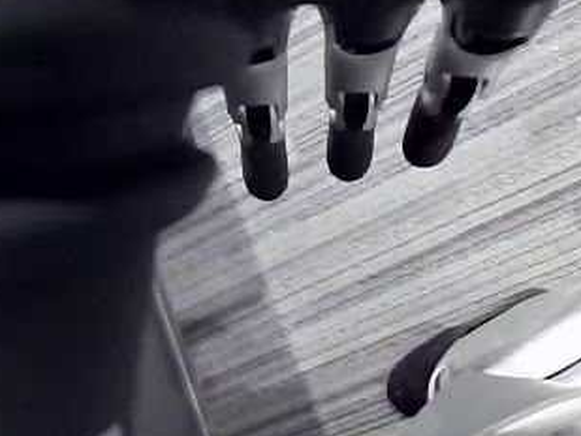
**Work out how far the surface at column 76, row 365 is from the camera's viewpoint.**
~0.059 m

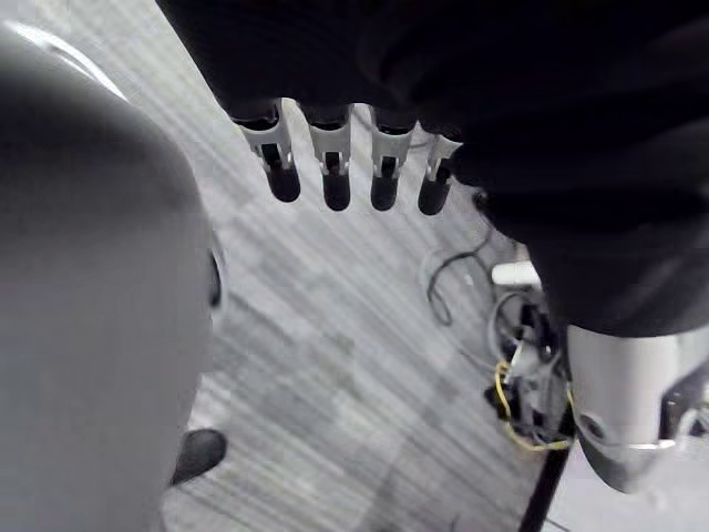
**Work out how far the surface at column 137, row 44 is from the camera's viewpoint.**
~0.524 m

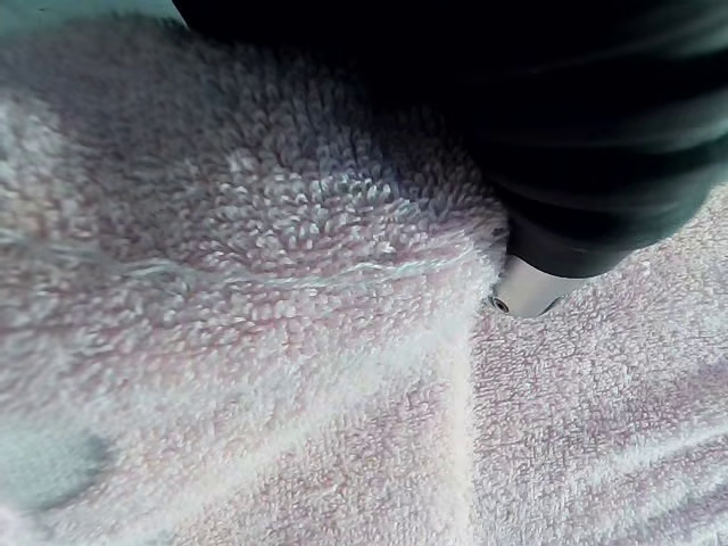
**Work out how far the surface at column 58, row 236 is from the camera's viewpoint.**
~0.070 m

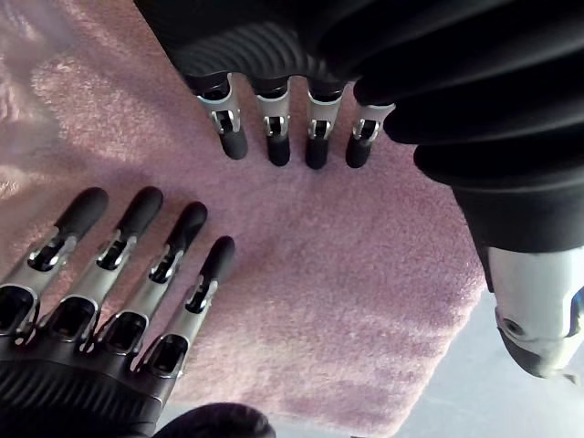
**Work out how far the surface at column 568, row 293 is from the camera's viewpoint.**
~0.072 m

